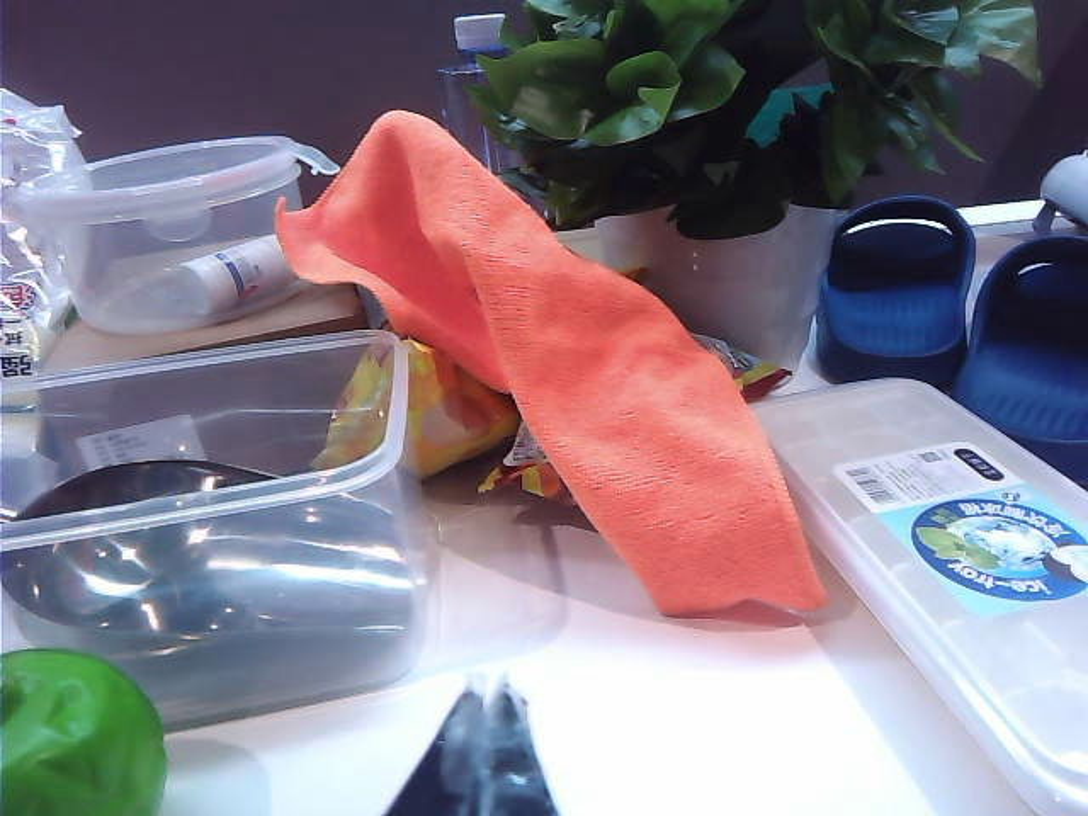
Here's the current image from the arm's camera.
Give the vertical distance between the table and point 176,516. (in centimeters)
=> 9.6
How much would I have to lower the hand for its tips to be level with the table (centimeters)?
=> 16.2
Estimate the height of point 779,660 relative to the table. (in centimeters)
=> 0.0
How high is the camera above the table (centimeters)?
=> 23.9
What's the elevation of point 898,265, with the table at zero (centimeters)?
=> 3.7
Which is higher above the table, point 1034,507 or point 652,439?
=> point 652,439
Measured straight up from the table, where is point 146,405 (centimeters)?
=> 6.8
